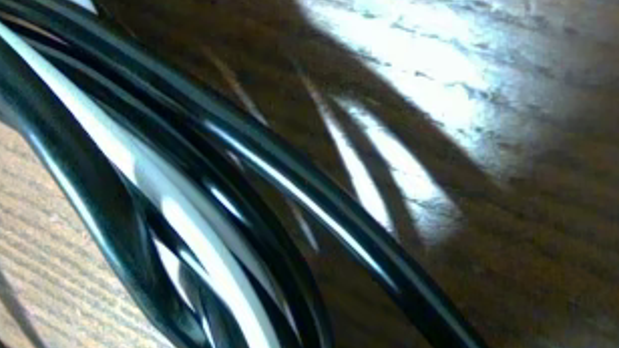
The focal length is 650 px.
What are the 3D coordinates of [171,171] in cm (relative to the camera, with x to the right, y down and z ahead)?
(-1.5, 0.0, 7.2)

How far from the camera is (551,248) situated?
71 mm

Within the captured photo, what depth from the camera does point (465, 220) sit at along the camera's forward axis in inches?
2.91

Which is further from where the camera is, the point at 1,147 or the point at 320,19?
the point at 1,147

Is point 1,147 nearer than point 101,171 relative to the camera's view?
No

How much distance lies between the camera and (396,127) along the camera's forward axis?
7.3cm

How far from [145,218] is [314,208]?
0.76 inches

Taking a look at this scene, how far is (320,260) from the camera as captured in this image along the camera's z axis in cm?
8.5

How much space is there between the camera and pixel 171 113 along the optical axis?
0.073m

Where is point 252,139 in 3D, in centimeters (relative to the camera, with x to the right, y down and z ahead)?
(-0.6, -0.4, 7.2)

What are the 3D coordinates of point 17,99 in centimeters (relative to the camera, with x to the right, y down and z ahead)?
(-3.1, -0.8, 6.7)

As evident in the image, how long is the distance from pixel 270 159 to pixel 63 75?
2.5 cm

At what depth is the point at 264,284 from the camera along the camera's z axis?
76mm

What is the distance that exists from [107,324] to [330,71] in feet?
0.213

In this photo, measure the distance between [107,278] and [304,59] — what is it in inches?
2.14

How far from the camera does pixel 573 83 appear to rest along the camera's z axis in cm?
6.4

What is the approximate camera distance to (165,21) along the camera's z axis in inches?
3.19

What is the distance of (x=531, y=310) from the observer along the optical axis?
7.4 cm

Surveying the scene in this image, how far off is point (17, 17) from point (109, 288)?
0.160ft

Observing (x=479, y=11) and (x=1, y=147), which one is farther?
(x=1, y=147)
